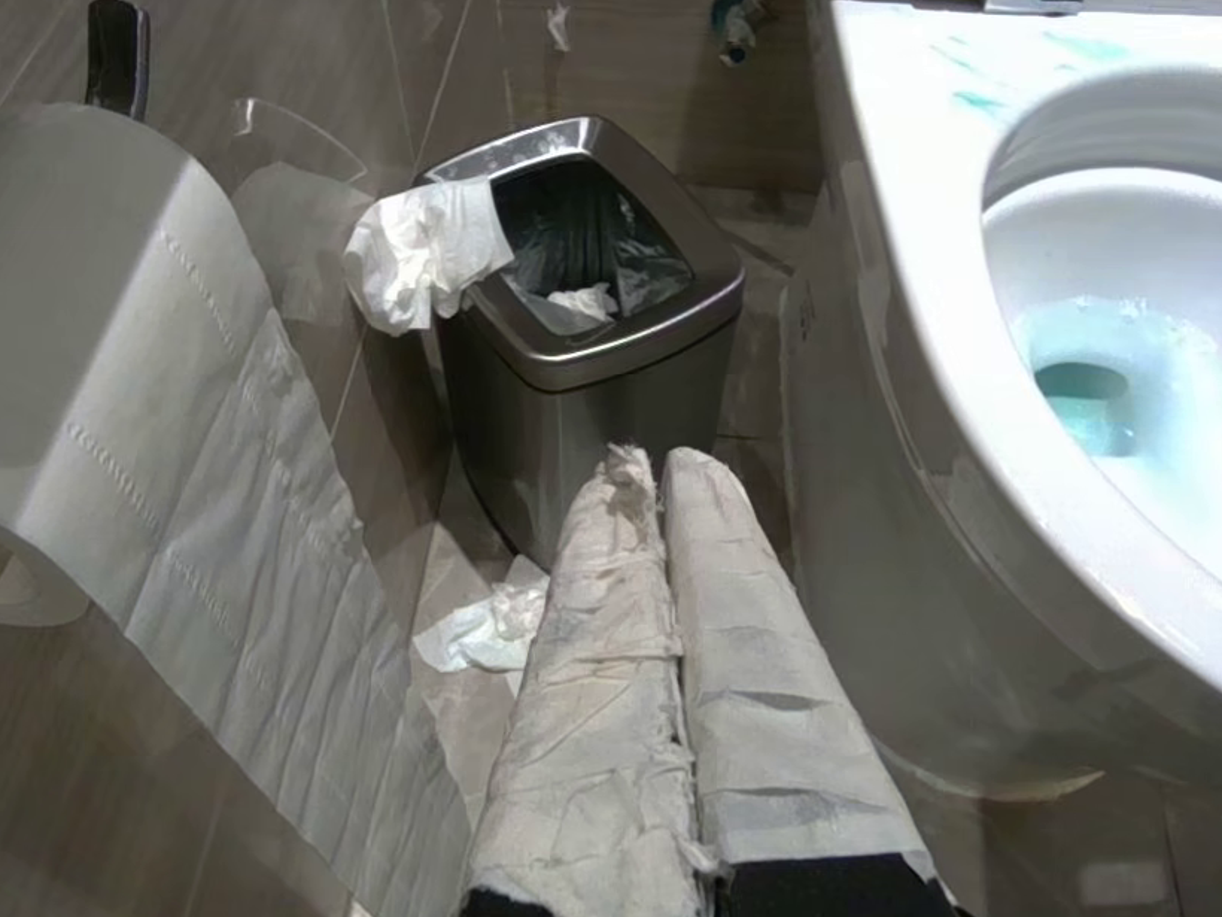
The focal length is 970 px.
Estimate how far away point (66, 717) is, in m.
0.36
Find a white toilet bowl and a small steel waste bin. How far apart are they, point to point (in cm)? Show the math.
White toilet bowl: at (1154, 322), depth ≈ 64.4 cm
Small steel waste bin: at (571, 382), depth ≈ 62.2 cm
Gap across the image ≈ 39.4 cm
Depth gap = 64.4 - 62.2 = 2.2 cm
Distance = √(gap across the image² + depth gap²) = √(39.4² + 2.2²) = 39.5 cm
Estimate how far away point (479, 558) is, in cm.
88.3
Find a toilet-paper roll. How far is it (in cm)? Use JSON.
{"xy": [55, 389], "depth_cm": 19.4}
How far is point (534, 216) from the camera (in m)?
0.76
